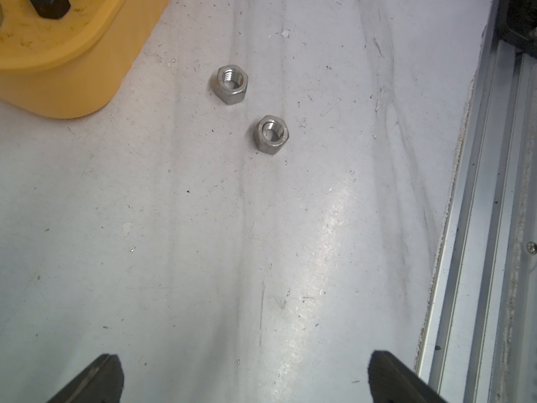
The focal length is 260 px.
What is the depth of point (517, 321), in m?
0.21
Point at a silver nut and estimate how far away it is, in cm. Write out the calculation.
Location: (270, 132)
Edges: (258, 149), (283, 119)
Apparent size = √((283 - 258)² + (149 - 119)²) = 39 px
Physical size ≈ 2.8 cm
Distance = focal length × physical size / apparent size = 260 × 2.8 / 39 = 18.7 cm
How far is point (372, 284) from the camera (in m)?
0.20
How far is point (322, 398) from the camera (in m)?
0.18
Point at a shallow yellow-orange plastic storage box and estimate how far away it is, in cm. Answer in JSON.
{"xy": [53, 66], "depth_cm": 12.5}
